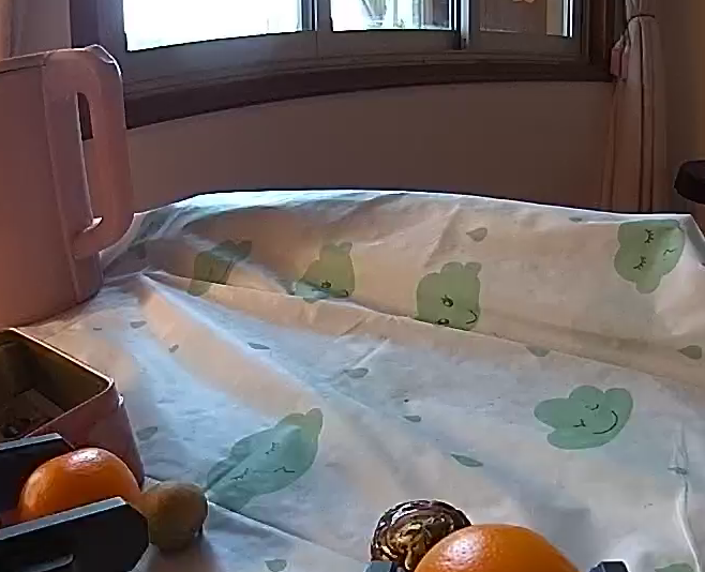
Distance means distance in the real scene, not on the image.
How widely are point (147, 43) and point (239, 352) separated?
1.171 meters

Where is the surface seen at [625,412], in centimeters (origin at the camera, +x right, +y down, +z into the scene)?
(13.0, 5.9, 29.2)

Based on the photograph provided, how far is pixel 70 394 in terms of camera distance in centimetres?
32.4

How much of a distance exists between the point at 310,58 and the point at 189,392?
1334mm

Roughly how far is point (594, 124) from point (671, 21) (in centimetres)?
55.8

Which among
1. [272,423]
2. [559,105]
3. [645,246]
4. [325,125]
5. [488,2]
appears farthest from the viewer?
[559,105]

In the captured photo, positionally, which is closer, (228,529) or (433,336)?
(228,529)

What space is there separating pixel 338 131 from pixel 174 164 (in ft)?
1.385

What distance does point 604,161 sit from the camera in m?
2.256

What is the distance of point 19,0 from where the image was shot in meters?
0.966

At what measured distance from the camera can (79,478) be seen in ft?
0.498

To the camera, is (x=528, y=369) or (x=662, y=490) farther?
(x=528, y=369)

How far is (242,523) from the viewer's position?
245mm

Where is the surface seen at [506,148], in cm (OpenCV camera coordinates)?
(44.9, -42.6, 193.7)

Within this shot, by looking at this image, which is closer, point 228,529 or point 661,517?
point 661,517

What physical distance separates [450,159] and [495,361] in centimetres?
152.1

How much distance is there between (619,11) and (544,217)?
2.091 metres

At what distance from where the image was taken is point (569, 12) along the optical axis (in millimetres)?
2102

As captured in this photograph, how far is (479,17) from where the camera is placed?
1856 mm

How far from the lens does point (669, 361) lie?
322 millimetres

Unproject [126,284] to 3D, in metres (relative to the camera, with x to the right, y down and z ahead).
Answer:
(-0.188, -0.007, 0.527)

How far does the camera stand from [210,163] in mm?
1380

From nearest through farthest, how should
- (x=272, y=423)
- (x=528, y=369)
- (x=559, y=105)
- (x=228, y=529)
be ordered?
(x=228, y=529)
(x=272, y=423)
(x=528, y=369)
(x=559, y=105)
